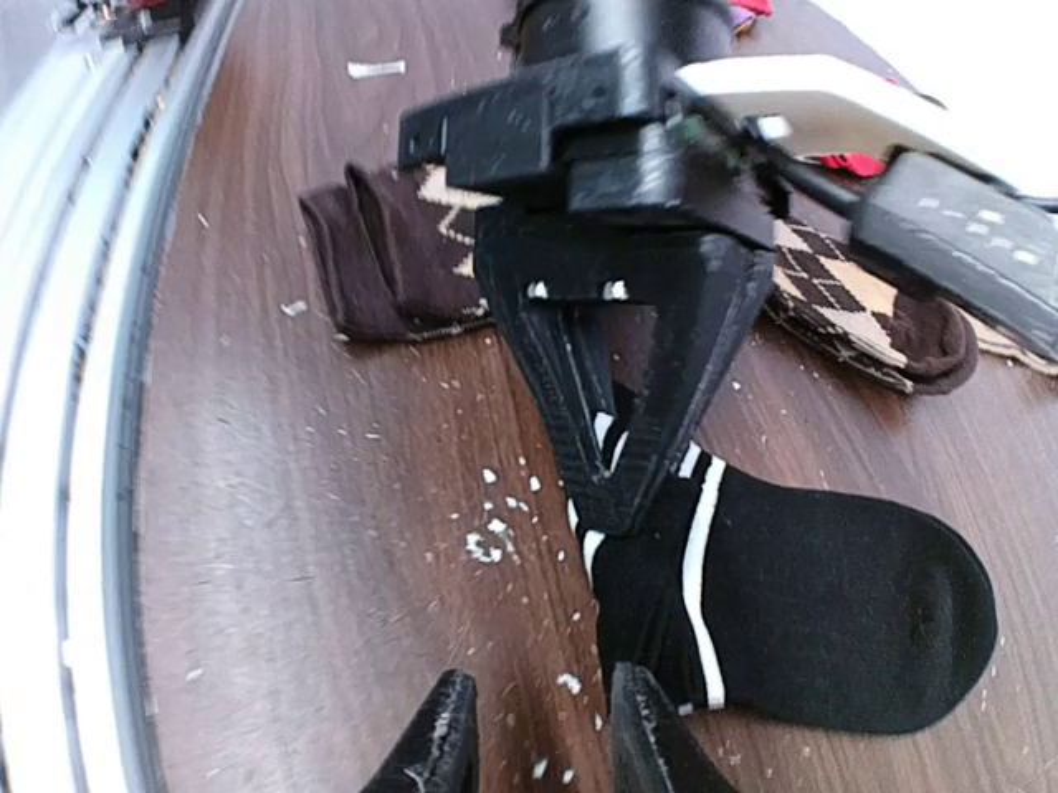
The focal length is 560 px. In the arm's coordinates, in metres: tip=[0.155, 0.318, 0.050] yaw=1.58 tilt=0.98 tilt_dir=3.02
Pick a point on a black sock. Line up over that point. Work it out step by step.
Black sock: pixel (835, 612)
Where the gripper would land: (512, 698)
Error right in the image ≈ 0.097 m
Error up in the image ≈ 0.017 m
Image right, in the arm's axes = (cos(yaw), sin(yaw)) = (cos(1.58), sin(1.58)) = (-0.009, 1.000)
Image up, in the arm's axes = (-sin(yaw), cos(yaw)) = (-1.000, -0.009)
Move = error right * image right + error up * image up = 0.097 * (-0.009, 1.000) + 0.017 * (-1.000, -0.009) = (-0.018, 0.097) m
New position = tip + move = (0.155, 0.318) + (-0.018, 0.097) = (0.137, 0.415) m
Length of the move = sqrt((-0.018)^2 + 0.097^2) = 0.099 m
Lined up before moving (within 0.02 m)? 0.099 >= 0.02, so no
